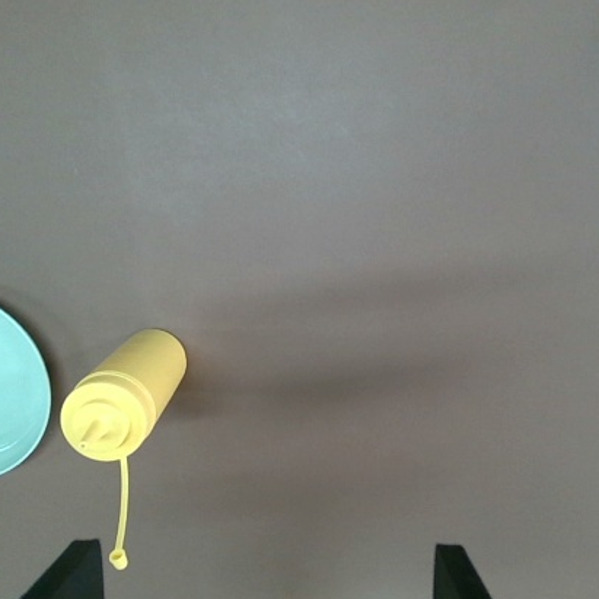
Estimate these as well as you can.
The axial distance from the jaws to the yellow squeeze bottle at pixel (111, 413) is 9 in.
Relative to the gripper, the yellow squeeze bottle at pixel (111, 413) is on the left.
